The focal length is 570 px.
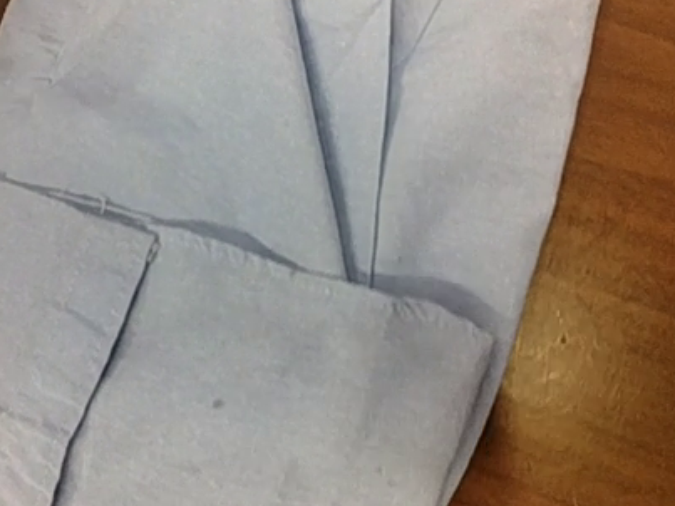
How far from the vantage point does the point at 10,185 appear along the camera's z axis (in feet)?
0.669

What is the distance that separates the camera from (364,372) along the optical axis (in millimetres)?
160

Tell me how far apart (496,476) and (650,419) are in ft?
0.165

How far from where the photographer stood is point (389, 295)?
16.5 cm

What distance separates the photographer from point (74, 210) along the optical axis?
19.1 centimetres

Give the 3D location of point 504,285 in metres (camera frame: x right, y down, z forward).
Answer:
(0.049, 0.010, 0.162)

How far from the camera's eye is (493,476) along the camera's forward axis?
6.22 inches

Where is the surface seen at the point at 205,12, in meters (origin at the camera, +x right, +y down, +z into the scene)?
(-0.048, -0.089, 0.193)

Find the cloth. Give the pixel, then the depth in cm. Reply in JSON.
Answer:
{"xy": [298, 151], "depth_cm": 17.4}

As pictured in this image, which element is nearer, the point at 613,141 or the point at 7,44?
the point at 613,141

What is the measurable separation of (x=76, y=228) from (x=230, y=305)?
0.068 meters

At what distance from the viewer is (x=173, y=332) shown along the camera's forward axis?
0.569 feet

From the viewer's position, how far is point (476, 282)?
0.164 metres

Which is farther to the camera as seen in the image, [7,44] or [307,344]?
[7,44]

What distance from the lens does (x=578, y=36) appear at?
16.7 cm

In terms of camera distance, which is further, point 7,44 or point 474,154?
point 7,44

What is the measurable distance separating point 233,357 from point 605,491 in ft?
0.397

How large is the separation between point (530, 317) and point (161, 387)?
0.380 ft
